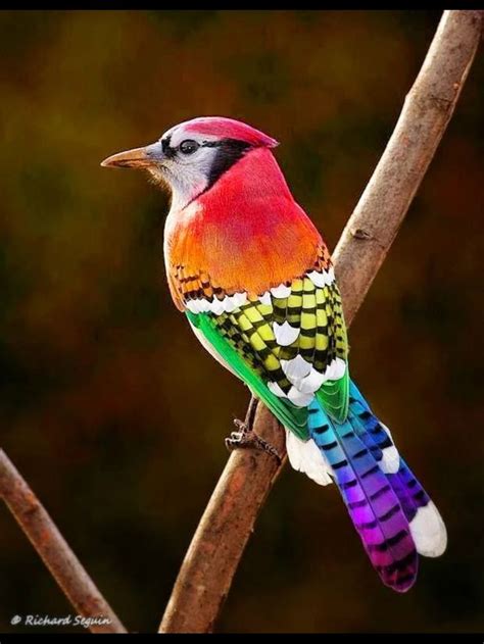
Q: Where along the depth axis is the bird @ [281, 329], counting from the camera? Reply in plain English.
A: From the viewpoint of this photo, the bird @ [281, 329] is 25.5 in away.
